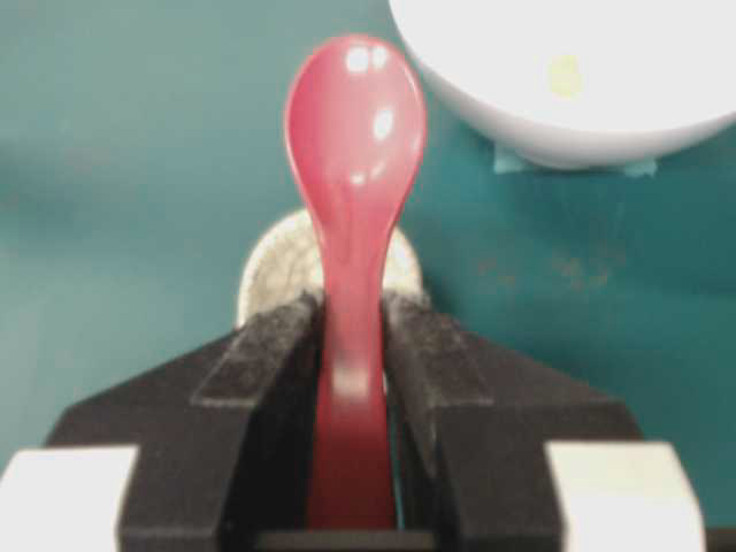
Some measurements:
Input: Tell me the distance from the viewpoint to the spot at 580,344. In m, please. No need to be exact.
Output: It's 0.27 meters away.
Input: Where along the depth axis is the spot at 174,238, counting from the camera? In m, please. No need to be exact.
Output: Roughly 0.31 meters.
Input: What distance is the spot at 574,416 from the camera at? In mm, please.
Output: It's about 86 millimeters away.
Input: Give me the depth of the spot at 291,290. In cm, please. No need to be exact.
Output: It's 28 centimeters away.
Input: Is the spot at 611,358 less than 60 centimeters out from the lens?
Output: yes
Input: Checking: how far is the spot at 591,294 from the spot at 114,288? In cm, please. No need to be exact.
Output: Looks like 19 centimeters.
